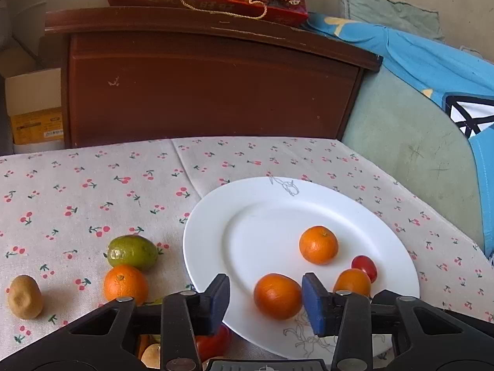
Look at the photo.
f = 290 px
From where the picture was taken, the cardboard box is about 13.2 inches away.
Measured from the camera, the cherry tomato seen at (363, 263) is 8.9 inches away.
The large round orange mandarin seen at (318, 242) has a width of 1.2 inches.
The large round orange mandarin seen at (318, 242) has a depth from the camera of 9.0 inches.
